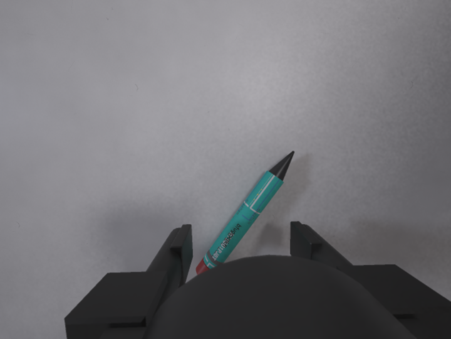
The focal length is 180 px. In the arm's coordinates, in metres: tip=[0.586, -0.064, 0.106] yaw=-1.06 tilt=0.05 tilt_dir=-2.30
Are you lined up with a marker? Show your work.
Marker: pixel (245, 215)
Going straight down, the gripper lands at: (238, 226)
Offset right in the image ≈ 0.006 m
Offset up in the image ≈ 0.008 m
Image right, in the arm's axes = (cos(yaw), sin(yaw)) = (cos(-1.06), sin(-1.06)) = (0.489, -0.872)
Image up, in the arm's axes = (-sin(yaw), cos(yaw)) = (0.872, 0.489)
Move = offset right × image right + offset up × image up = 0.006 × (0.489, -0.872) + 0.008 × (0.872, 0.489) = (0.010, -0.001) m
Goal = tip + move = (0.586, -0.064) + (0.010, -0.001) = (0.596, -0.065) m
Distance to move = √(0.010² + (-0.001)²) = 0.010 m
Lined up (within 0.02 m)? 0.010 < 0.02, so yes
